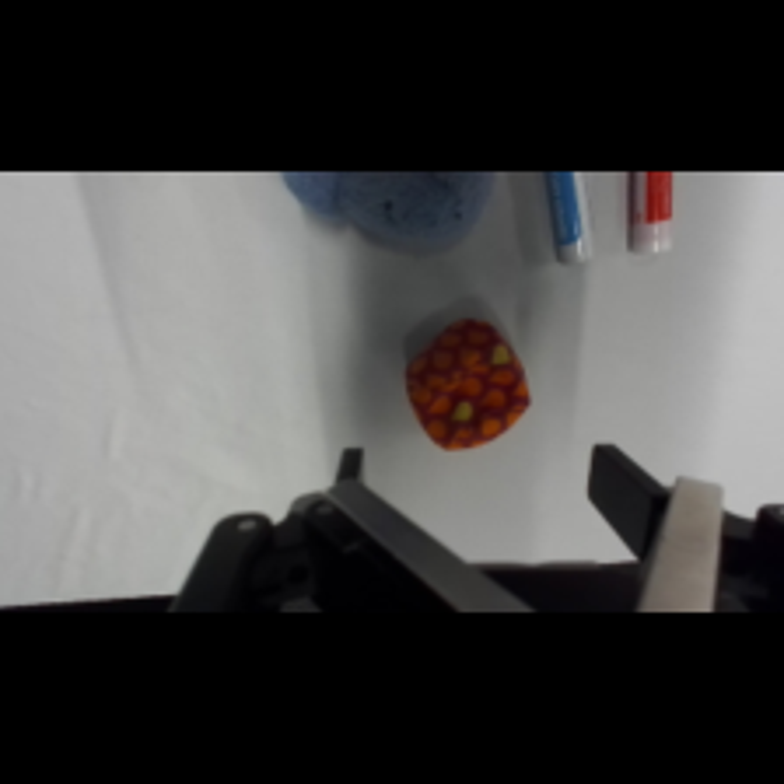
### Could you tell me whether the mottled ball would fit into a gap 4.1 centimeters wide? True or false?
false

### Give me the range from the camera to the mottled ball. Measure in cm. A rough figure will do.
approximately 22 centimeters

